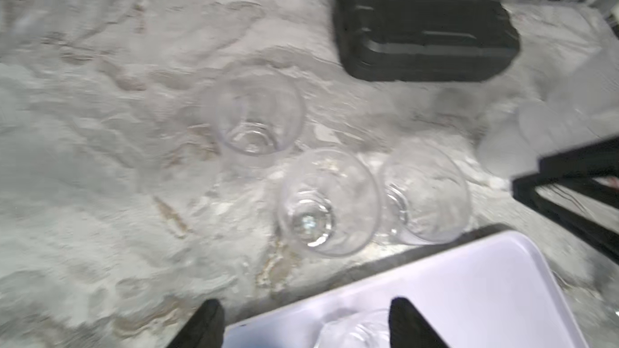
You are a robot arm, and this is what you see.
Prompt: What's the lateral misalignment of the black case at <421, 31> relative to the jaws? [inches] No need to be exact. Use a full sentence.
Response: Taken left-right from the claw, the black case at <421, 31> is located 5 inches right.

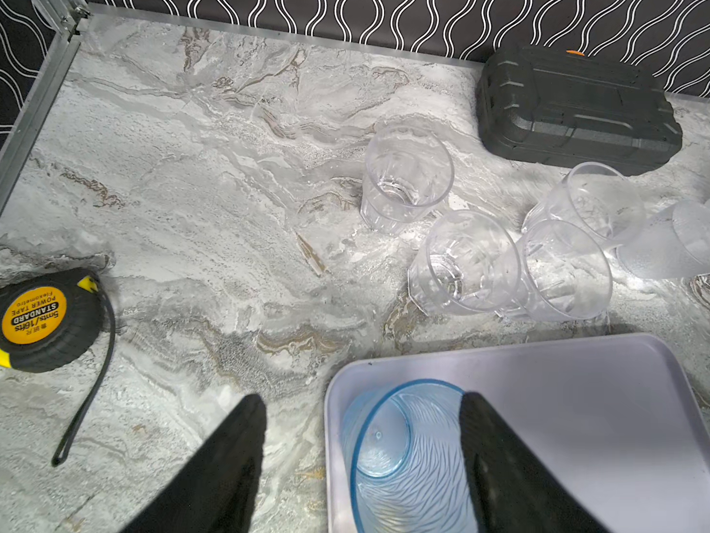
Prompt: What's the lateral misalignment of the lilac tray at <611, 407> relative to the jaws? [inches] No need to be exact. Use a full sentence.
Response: Taken left-right from the claw, the lilac tray at <611, 407> is located 10 inches right.

